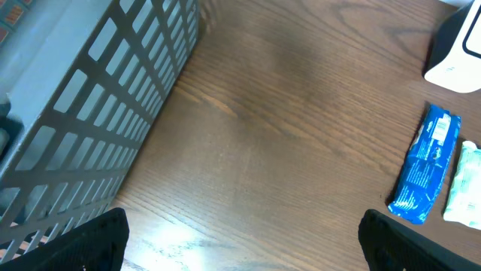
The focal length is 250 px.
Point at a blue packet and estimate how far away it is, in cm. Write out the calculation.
Position in the image: (426, 164)
Edge pixels: (406, 219), (446, 110)
Size in the image = sqrt((446 - 406)**2 + (219 - 110)**2) = 116 px
True size ~ 19.1 cm
Depth = focal length * true size / size in the image = 250 * 19.1 / 116 = 41.2 cm
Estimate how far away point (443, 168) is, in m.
0.373
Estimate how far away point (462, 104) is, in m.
0.425
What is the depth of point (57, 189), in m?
0.189
